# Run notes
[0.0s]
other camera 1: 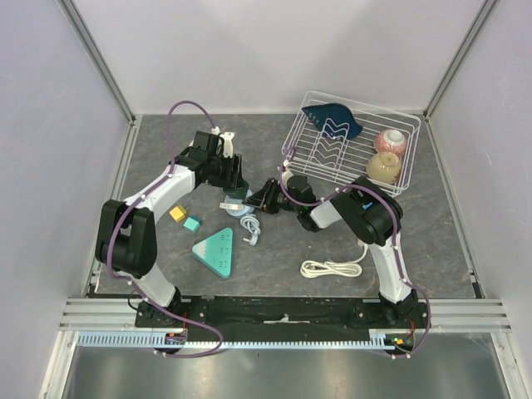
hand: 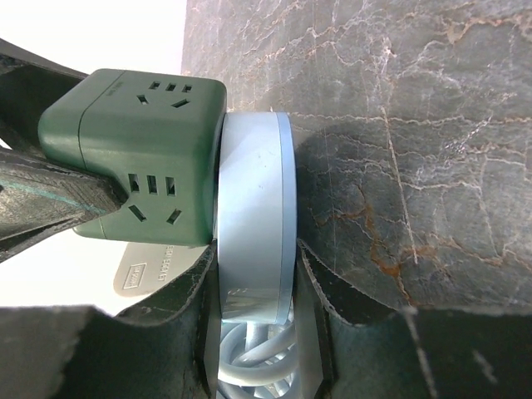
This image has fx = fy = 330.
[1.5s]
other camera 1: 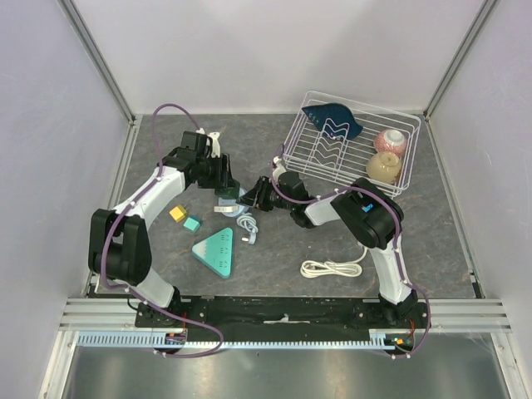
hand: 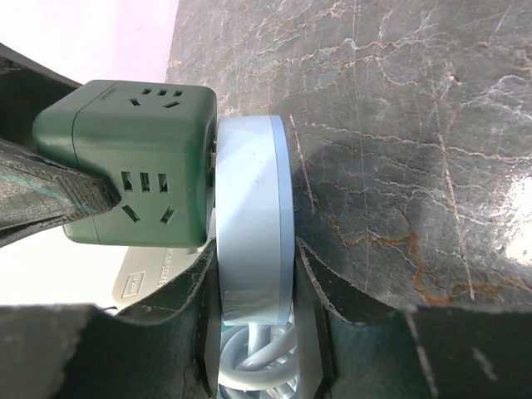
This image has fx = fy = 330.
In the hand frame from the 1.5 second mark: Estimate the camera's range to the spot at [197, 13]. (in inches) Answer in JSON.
{"answer_in": 14.8}
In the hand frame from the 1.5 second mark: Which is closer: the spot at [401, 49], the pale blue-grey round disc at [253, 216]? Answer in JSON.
{"answer": "pale blue-grey round disc at [253, 216]"}
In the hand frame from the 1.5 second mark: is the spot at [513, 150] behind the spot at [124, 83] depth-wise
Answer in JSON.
{"answer": false}
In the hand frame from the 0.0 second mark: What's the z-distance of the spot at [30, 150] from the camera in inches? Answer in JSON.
{"answer_in": 6.4}
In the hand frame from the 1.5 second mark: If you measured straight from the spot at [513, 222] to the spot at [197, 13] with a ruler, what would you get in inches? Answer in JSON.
{"answer_in": 15.3}
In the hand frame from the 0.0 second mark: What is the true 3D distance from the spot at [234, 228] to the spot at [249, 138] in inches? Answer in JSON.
{"answer_in": 1.4}
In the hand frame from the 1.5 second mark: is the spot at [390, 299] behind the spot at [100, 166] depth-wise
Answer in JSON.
{"answer": true}
